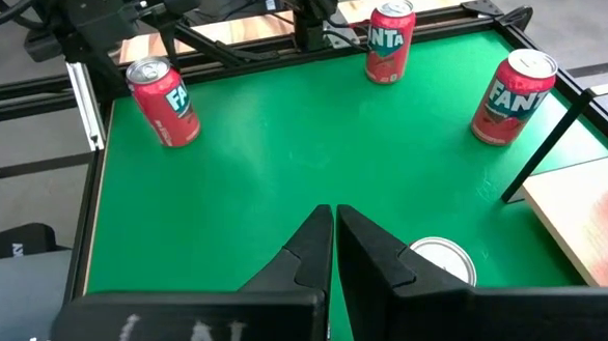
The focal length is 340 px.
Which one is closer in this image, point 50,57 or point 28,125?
point 50,57

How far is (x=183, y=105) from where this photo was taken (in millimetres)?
459

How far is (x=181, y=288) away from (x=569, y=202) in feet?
1.459

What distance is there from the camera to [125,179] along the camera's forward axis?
1.558 feet

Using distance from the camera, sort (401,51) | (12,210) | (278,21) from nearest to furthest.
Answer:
(401,51) < (278,21) < (12,210)

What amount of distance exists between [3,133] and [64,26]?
1.900 metres

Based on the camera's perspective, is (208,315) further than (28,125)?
No

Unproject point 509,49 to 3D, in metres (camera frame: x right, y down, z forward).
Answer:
(0.374, -0.220, 0.597)

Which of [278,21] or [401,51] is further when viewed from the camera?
[278,21]

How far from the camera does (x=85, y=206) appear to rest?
45.2 cm

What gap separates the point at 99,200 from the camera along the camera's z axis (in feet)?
1.500

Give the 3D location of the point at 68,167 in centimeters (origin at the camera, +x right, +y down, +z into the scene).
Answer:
(-109.0, -1.5, 156.1)

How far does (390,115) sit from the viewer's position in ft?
1.701

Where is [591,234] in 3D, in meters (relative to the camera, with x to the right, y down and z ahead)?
(0.301, 0.067, 0.345)

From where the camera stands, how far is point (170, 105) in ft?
1.456

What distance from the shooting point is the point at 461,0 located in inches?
26.88

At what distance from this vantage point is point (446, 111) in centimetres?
51.7

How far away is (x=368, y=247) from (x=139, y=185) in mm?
463

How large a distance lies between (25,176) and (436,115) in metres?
1.805

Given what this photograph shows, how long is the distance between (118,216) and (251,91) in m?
0.277

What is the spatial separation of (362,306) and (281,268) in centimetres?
2.3

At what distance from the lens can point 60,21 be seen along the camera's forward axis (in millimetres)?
337

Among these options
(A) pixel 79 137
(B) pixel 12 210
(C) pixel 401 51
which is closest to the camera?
(C) pixel 401 51
